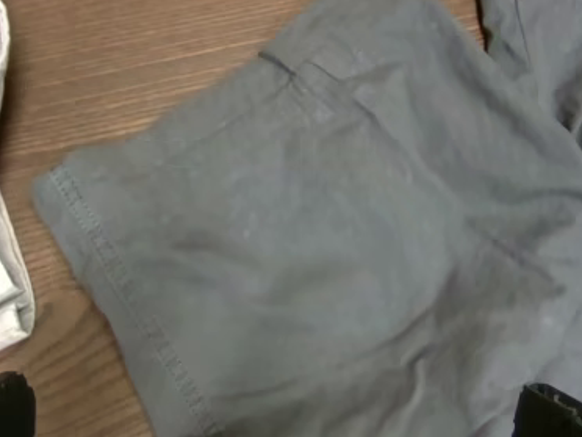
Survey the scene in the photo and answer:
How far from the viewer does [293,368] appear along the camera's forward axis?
30.4 centimetres

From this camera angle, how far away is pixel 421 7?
0.366m

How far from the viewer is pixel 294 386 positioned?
0.992ft

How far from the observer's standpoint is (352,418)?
304mm

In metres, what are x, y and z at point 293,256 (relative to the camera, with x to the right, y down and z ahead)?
(0.001, 0.023, 0.317)

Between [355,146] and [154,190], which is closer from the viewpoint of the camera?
[154,190]

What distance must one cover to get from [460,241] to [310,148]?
0.381ft

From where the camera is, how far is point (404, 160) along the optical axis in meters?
0.341

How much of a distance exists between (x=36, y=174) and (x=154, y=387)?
14.5 centimetres

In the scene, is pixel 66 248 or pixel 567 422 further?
pixel 66 248

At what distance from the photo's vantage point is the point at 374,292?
12.63 inches

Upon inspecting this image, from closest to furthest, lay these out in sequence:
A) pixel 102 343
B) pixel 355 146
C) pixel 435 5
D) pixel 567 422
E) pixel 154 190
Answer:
pixel 567 422, pixel 102 343, pixel 154 190, pixel 355 146, pixel 435 5

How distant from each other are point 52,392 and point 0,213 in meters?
0.107

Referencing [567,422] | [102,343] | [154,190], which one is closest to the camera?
[567,422]

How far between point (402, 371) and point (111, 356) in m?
0.175

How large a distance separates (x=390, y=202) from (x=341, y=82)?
8.8cm

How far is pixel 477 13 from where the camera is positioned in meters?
0.373

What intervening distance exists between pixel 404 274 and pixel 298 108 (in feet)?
0.420

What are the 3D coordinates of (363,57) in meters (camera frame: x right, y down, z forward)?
(0.050, -0.111, 0.351)

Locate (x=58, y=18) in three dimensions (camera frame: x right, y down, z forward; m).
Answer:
(-0.150, -0.129, 0.322)

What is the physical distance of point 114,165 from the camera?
1.018 ft

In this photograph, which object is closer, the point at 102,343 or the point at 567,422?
the point at 567,422

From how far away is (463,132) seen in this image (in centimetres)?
35.2
